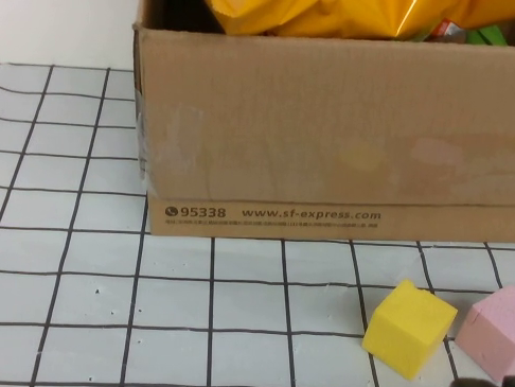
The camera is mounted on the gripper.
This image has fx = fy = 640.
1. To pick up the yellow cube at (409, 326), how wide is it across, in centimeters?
3.9 cm
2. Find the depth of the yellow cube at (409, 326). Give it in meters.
0.365 m
